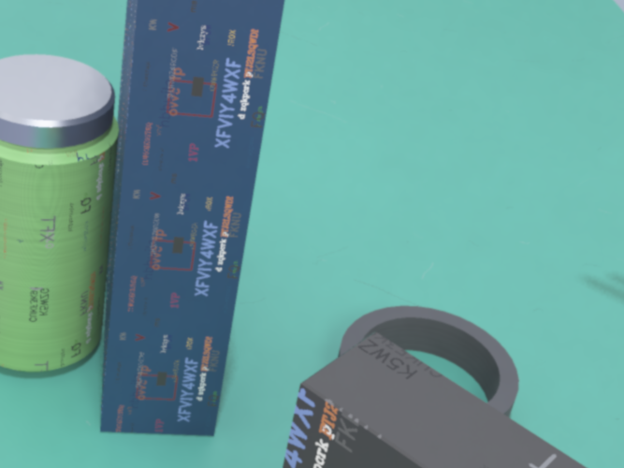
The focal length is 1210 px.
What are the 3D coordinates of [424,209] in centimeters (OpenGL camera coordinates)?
(7.5, 1.7, -80.4)

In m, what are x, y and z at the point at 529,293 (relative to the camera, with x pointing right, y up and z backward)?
(0.134, -0.037, -0.745)

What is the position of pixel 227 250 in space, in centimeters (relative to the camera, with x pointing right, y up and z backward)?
(-3.7, -0.7, -53.3)

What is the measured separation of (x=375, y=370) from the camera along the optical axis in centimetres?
39.9

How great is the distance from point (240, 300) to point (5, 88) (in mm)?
203

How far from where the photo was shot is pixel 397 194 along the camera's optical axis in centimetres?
81.3

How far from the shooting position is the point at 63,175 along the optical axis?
0.545 metres

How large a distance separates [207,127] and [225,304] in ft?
0.309

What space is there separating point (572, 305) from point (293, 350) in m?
0.188

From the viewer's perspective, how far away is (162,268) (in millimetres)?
535

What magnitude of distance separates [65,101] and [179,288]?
0.100 meters

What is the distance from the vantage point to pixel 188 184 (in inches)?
20.11

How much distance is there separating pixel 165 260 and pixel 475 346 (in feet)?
0.680

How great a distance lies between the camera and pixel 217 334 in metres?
0.561

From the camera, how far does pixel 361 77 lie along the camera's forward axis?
0.945 meters

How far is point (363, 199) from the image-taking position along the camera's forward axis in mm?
801

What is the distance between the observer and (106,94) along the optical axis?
55.9cm
